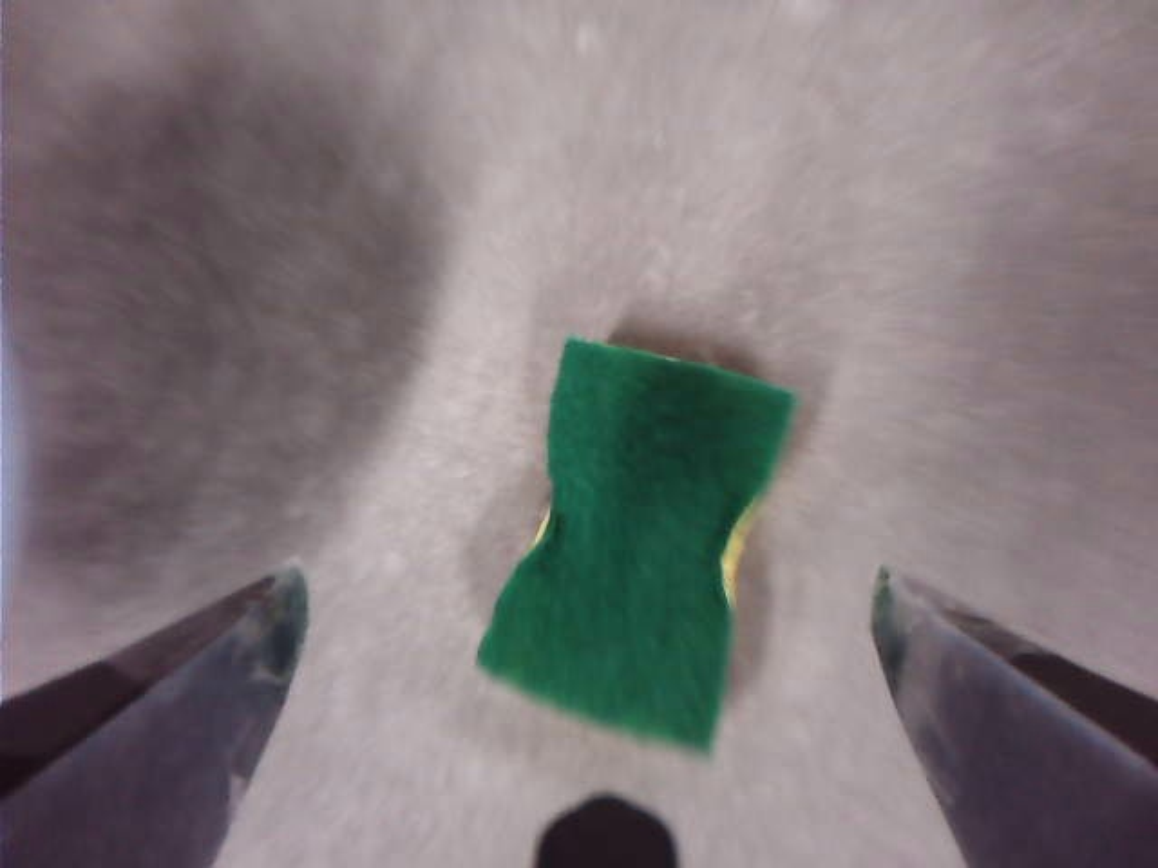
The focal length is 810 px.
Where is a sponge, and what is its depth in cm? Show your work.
Pixel: (612, 613)
Endpoints: (589, 717), (679, 360)
Size in pixels = sqrt((679 - 589)**2 + (717 - 360)**2) = 368 px
True size ~ 10.0 cm
Distance from the camera = focal length * true size / size in pixels = 810 * 10.0 / 368 = 22.0 cm
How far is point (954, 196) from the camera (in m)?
0.26
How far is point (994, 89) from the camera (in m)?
0.26
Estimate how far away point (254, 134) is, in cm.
29.7
